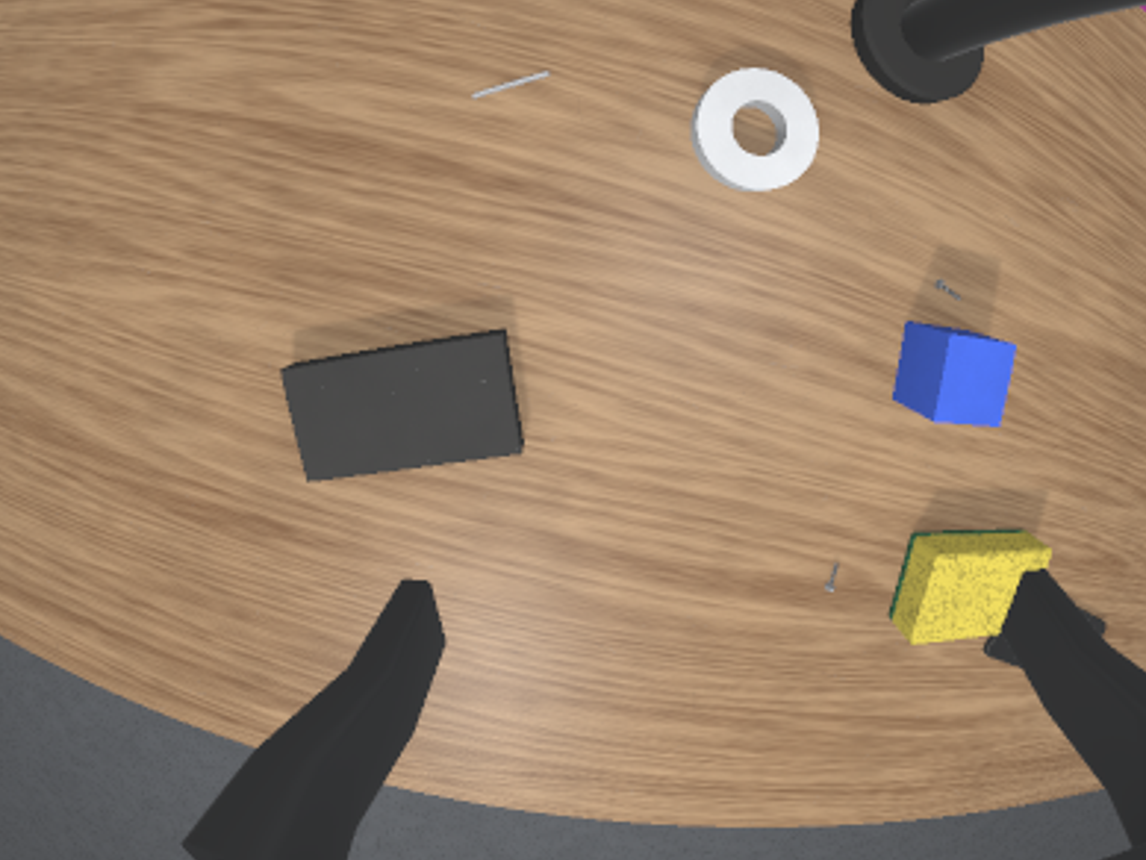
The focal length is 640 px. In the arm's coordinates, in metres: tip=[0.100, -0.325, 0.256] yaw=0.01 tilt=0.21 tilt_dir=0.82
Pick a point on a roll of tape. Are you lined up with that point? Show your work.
Roll of tape: pixel (785, 122)
Where the gripper would land: (615, 350)
Offset right in the picture ~ 0.092 m
Offset up in the picture ~ 0.133 m
Picture right, in the arm's axes = (cos(yaw), sin(yaw)) = (cos(0.01), sin(0.01)) = (1.000, 0.010)
Picture up, in the arm's axes = (-sin(yaw), cos(yaw)) = (-0.010, 1.000)
Move = offset right * picture right + offset up * picture up = 0.092 * (1.000, 0.010) + 0.133 * (-0.010, 1.000) = (0.091, 0.134) m
Goal = tip + move = (0.100, -0.325) + (0.091, 0.134) = (0.191, -0.191) m
Length of the move = sqrt(0.091**2 + 0.134**2) = 0.162 m
Lined up (within 0.02 m)? 0.162 >= 0.02, so no
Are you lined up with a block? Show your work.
Block: pixel (953, 375)
Where the gripper would land: (615, 350)
Offset right in the picture ~ 0.190 m
Offset up in the picture ~ -0.006 m
Picture right, in the arm's axes = (cos(yaw), sin(yaw)) = (cos(0.01), sin(0.01)) = (1.000, 0.010)
Picture up, in the arm's axes = (-sin(yaw), cos(yaw)) = (-0.010, 1.000)
Move = offset right * picture right + offset up * picture up = 0.190 * (1.000, 0.010) + (-0.006) * (-0.010, 1.000) = (0.190, -0.004) m
Goal = tip + move = (0.100, -0.325) + (0.190, -0.004) = (0.290, -0.329) m
Length of the move = sqrt(0.190**2 + (-0.004)**2) = 0.190 m
Lined up (within 0.02 m)? 0.190 >= 0.02, so no
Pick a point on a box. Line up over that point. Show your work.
Box: pixel (405, 407)
Where the gripper would land: (615, 350)
Offset right in the picture ~ -0.120 m
Offset up in the picture ~ -0.024 m
Picture right, in the arm's axes = (cos(yaw), sin(yaw)) = (cos(0.01), sin(0.01)) = (1.000, 0.010)
Picture up, in the arm's axes = (-sin(yaw), cos(yaw)) = (-0.010, 1.000)
Move = offset right * picture right + offset up * picture up = -0.120 * (1.000, 0.010) + (-0.024) * (-0.010, 1.000) = (-0.120, -0.025) m
Goal = tip + move = (0.100, -0.325) + (-0.120, -0.025) = (-0.020, -0.350) m
Length of the move = sqrt((-0.120)**2 + (-0.025)**2) = 0.123 m
Lined up to begin with (within 0.02 m)? 0.123 >= 0.02, so no
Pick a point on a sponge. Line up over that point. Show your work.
Sponge: pixel (961, 581)
Where the gripper would land: (615, 350)
Offset right in the picture ~ 0.235 m
Offset up in the picture ~ -0.157 m
Picture right, in the arm's axes = (cos(yaw), sin(yaw)) = (cos(0.01), sin(0.01)) = (1.000, 0.010)
Picture up, in the arm's axes = (-sin(yaw), cos(yaw)) = (-0.010, 1.000)
Move = offset right * picture right + offset up * picture up = 0.235 * (1.000, 0.010) + (-0.157) * (-0.010, 1.000) = (0.237, -0.155) m
Goal = tip + move = (0.100, -0.325) + (0.237, -0.155) = (0.337, -0.480) m
Length of the move = sqrt(0.237**2 + (-0.155)**2) = 0.283 m
Lined up to begin with (within 0.02 m)? 0.283 >= 0.02, so no
